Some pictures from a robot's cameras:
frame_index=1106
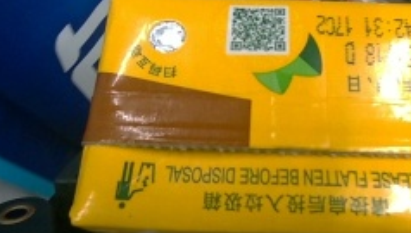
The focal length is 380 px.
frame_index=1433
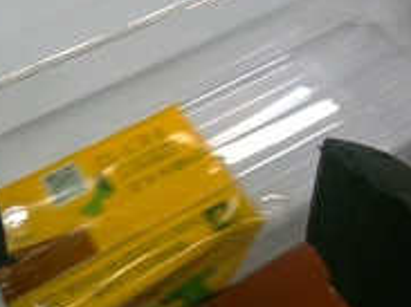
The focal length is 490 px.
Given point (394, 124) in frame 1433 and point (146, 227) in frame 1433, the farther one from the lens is point (394, 124) in frame 1433.
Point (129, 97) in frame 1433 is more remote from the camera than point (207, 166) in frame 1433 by 14.6 cm.
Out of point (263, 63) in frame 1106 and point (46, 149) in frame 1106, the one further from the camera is point (46, 149) in frame 1106.
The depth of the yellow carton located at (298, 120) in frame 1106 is 6.7 cm.
